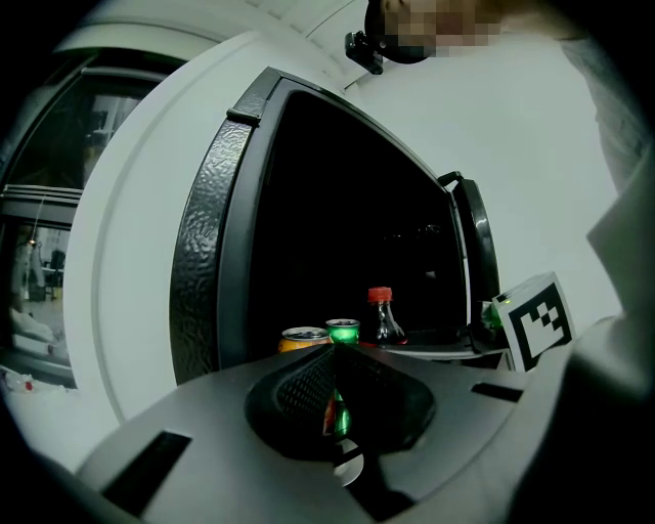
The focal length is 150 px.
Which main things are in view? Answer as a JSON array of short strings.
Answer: ["open dark fridge-like cabinet", "drink cans", "bottle", "white box with black-and-white marker", "gripper", "window", "person with blurred face"]
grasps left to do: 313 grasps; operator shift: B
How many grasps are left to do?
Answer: 313 grasps
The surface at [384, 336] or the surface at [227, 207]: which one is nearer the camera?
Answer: surface at [227, 207]
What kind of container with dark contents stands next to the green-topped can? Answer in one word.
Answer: Bottle
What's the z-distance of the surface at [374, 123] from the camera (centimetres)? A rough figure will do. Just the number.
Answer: 14
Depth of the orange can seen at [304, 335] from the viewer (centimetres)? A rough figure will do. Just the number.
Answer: 16
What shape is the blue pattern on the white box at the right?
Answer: The pattern is black, not blue.
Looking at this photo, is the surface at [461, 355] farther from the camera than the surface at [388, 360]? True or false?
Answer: True.
